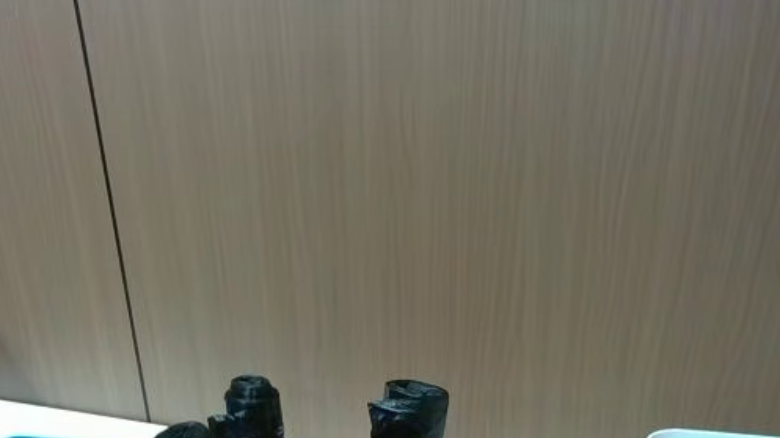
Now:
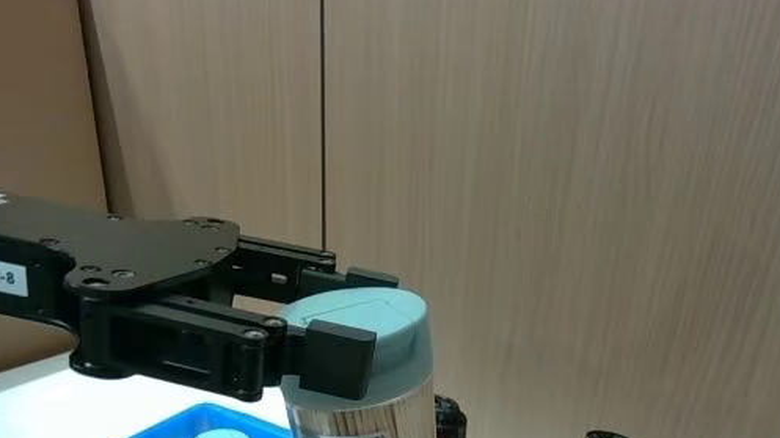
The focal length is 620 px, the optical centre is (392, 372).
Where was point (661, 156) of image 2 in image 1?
[418, 144]
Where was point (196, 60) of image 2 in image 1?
out of view
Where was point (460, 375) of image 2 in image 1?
[279, 370]
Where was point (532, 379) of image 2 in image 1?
[345, 360]
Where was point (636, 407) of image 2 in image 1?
[437, 369]
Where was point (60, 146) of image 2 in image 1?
out of view
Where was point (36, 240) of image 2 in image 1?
out of view
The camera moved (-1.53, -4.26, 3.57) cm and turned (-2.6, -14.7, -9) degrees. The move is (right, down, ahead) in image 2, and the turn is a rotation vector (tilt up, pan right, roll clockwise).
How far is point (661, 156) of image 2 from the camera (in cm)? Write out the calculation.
Same point in image 1: (418, 144)
Lens distortion: small
With the camera's turn undone = (418, 144) rotated by (2.6, 14.7, 9) degrees = (625, 119)
Disparity in y = 119 - 156 = -37 px
Pixels from centre = 119 - 372 = -253 px
Depth = (focal length * move down - pixels from centre * move ahead) / disparity = (620 * (-4.26) - (-253) * 3.57) / (-37) = (-2641.2 - (-903.21)) / (-37) = -1737.99 / (-37) = 47.0 cm
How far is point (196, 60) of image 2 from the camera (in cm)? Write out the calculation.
Same point in image 1: out of view, so can't triangulate
Estimated depth ≈ 72.1 cm
